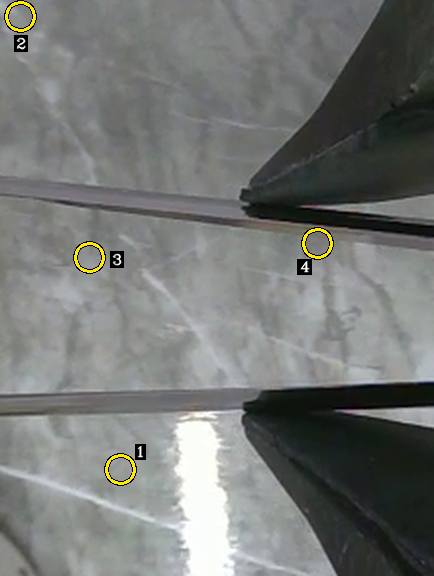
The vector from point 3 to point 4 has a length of 80 mm.
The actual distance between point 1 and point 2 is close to 166 mm.
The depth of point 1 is 274 mm.
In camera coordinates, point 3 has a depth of 273 mm.
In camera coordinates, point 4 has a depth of 267 mm.
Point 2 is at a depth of 272 mm.
